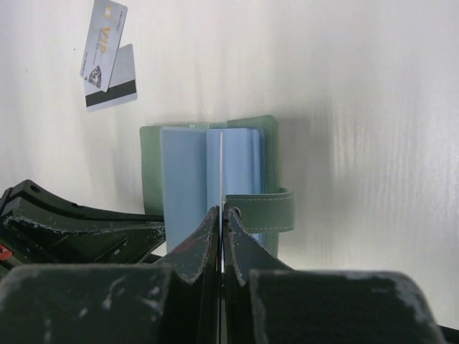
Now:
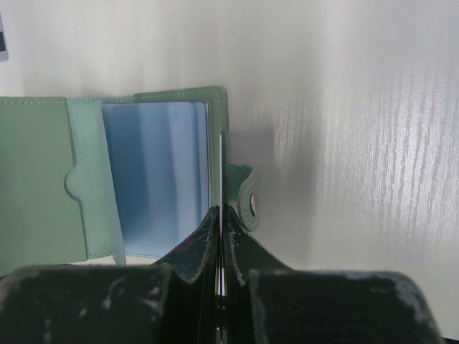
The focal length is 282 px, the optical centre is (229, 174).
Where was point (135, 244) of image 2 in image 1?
hidden
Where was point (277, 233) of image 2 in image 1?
[353, 238]
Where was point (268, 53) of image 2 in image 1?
[345, 88]
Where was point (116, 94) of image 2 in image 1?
[218, 122]
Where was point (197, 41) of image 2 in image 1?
[285, 80]
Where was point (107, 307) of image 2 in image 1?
on the gripper
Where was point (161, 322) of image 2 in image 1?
on the gripper
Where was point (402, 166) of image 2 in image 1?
out of view
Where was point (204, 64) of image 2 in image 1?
[291, 98]
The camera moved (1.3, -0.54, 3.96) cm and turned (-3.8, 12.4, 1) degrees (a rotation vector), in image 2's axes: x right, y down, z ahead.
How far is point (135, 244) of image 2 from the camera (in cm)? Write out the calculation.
Match in image 1: hidden, so can't triangulate
Depth ≈ 18.4 cm
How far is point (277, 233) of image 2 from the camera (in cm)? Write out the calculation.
Match in image 1: (353, 238)
Lens distortion: small
Corrected for the turn = (353, 238) rotated by (3.8, -12.4, -1) degrees = (285, 213)
Parallax in y = 213 - 233 = -20 px
Pixels from centre = 213 - 174 = 39 px
Depth = (focal length × move down - pixels from centre × move ahead) / parallax = (282 × (-0.54) - 39 × 3.96) / (-20) = (-152.28 - 154.44) / (-20) = -306.72 / (-20) = 15.3 cm
